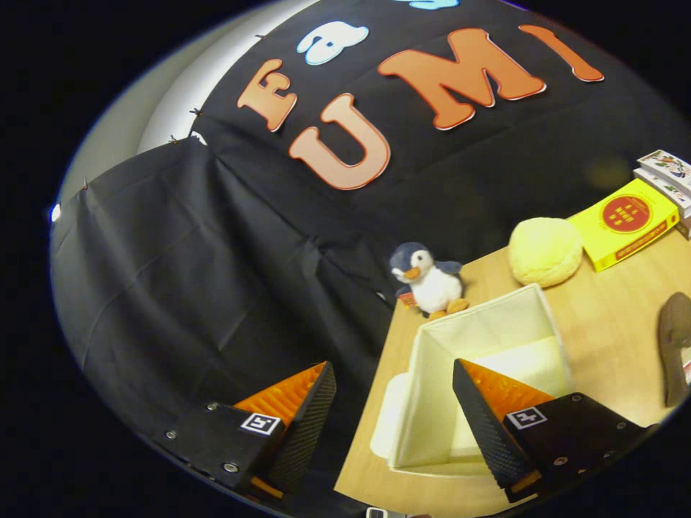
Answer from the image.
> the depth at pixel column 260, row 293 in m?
0.779 m.
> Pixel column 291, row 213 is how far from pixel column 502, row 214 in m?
0.726 m.
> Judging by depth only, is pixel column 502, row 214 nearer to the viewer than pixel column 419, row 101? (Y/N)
N.
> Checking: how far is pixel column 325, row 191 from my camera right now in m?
0.782 m.
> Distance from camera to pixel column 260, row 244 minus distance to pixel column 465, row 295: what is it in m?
0.311 m.
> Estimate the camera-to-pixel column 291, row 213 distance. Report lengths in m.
0.877 m.
